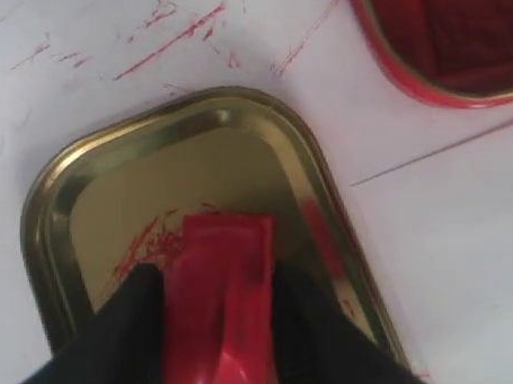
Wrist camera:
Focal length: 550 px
fingers to the gold-coloured tin lid @ column 37, row 238 forward along the approach axis (cm)	4
the gold-coloured tin lid @ column 37, row 238 left/right of gripper	left
lens-to-red stamp @ column 220, row 304 distance (cm)	11
the white paper @ column 496, row 249 depth along approach from the jaw tips (cm)	3
the white paper @ column 496, row 249 side relative to gripper (left/right)	right
